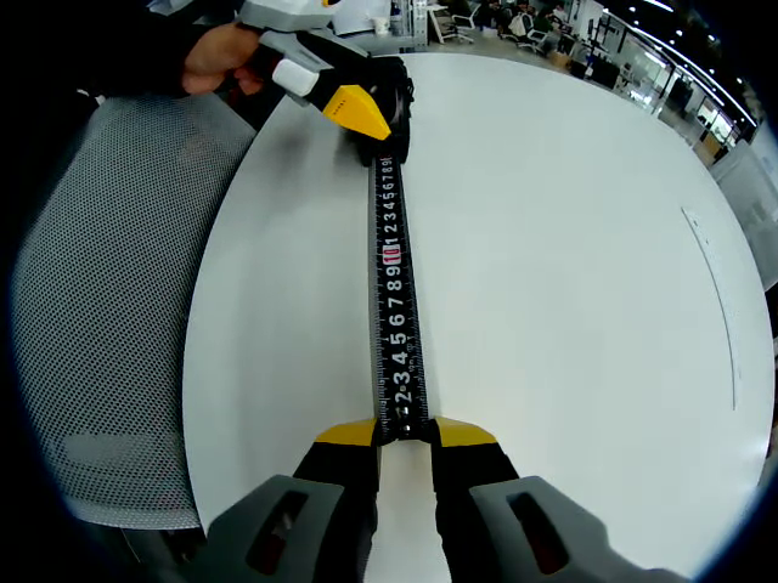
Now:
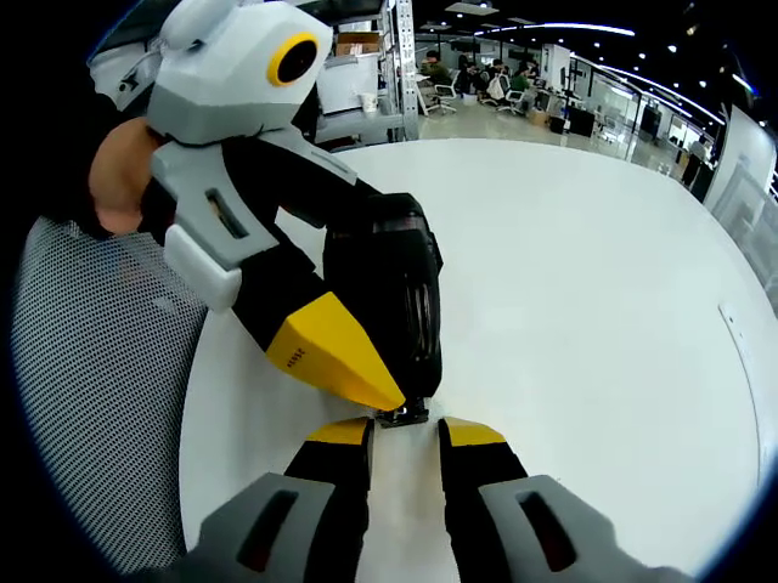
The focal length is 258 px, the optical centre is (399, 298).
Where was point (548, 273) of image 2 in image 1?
[502, 125]
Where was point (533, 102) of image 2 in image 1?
[556, 45]
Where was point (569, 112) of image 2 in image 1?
[593, 61]
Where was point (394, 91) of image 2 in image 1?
[407, 17]
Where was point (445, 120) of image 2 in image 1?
[461, 49]
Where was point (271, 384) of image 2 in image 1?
[300, 170]
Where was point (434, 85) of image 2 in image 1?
[452, 15]
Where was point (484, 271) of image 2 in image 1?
[452, 118]
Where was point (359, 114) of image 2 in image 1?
[371, 36]
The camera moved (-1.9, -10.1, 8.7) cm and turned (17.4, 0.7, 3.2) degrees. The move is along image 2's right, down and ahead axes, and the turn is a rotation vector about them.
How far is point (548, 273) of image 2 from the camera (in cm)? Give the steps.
Match in image 1: (502, 125)
Lens distortion: too large to triangulate
Depth ≈ 18.1 cm
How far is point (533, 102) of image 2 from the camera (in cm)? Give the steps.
Match in image 1: (556, 45)
Lens distortion: too large to triangulate
Depth ≈ 306.8 cm
